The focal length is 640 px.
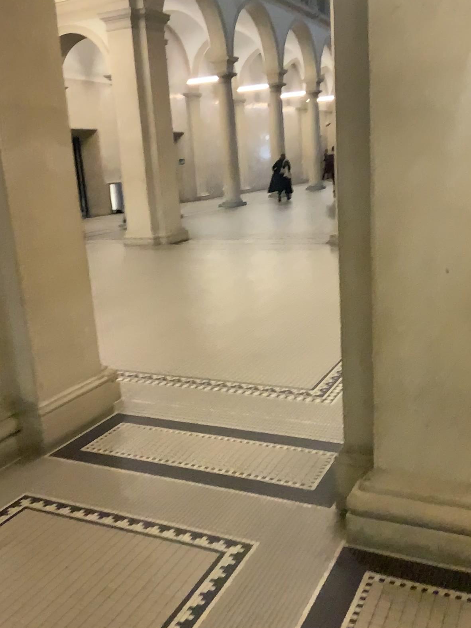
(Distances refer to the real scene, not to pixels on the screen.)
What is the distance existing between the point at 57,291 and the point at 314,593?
2.19 m

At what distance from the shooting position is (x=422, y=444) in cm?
238

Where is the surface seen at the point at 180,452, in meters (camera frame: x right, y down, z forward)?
(-0.30, 0.75, 3.45)

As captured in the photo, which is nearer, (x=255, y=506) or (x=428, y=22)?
(x=428, y=22)

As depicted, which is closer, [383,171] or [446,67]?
[446,67]

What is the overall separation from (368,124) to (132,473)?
2.04 m

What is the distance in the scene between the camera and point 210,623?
2148 mm

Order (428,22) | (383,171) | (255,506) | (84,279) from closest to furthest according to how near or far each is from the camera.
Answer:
(428,22) < (383,171) < (255,506) < (84,279)

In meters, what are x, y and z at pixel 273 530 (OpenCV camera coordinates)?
(0.16, 0.91, 2.66)

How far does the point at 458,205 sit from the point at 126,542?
1855 mm

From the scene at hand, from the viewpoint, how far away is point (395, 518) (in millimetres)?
2420

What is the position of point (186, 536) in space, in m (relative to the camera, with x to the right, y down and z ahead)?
(-0.20, 0.93, 2.66)

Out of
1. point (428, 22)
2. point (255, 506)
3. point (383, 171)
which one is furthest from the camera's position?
point (255, 506)

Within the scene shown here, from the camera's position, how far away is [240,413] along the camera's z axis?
3916 mm

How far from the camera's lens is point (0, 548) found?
267 centimetres

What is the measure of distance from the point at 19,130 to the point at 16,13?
1.87 ft

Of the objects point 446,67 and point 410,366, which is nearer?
point 446,67

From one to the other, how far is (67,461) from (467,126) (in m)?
2.57

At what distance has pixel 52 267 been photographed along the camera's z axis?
356cm

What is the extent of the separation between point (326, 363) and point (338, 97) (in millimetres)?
2609

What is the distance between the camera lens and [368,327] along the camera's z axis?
2461 millimetres

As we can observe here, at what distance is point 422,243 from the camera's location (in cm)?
220

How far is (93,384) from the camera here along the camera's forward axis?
3944mm
